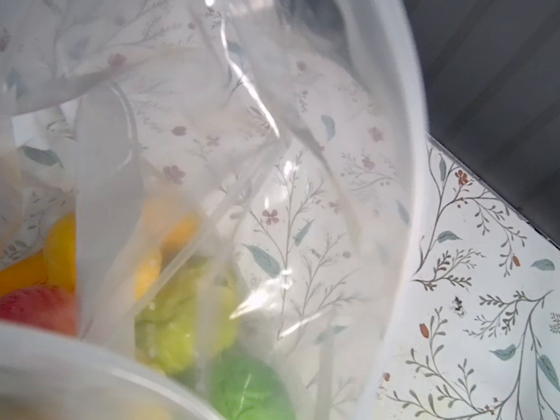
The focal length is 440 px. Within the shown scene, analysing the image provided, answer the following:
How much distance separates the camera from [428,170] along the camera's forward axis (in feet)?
1.39

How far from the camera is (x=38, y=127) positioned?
32.8 centimetres

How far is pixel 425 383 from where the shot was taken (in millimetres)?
322

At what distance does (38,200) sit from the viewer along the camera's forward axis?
30.4cm

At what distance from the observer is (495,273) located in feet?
1.28

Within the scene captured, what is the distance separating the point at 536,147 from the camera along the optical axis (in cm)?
45.2

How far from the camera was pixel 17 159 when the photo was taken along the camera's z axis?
313 mm

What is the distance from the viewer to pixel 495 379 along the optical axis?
13.41 inches

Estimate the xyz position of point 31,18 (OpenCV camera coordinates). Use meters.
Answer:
(-0.192, -0.137, 0.369)

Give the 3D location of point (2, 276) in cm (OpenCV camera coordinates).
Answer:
(-16.4, 3.8, 26.8)

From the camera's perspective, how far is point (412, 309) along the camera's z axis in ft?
1.14

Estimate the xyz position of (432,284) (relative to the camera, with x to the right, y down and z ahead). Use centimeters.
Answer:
(13.1, 6.1, 36.5)
